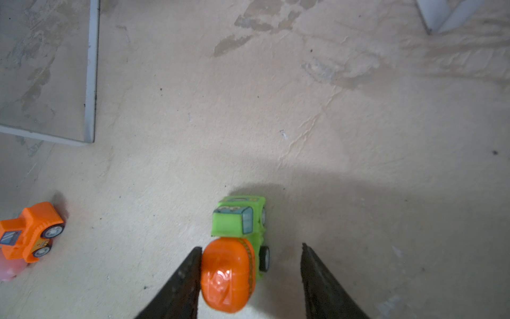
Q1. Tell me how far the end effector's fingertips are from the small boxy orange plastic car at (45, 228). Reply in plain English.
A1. Distance from the claw tips to the small boxy orange plastic car at (45, 228) is estimated at 19.0 centimeters.

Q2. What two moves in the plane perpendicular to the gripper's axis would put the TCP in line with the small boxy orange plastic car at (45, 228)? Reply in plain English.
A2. Aligning the claw with the small boxy orange plastic car at (45, 228) in the gripper's frame takes 17.9 centimeters left and 3.5 centimeters down.

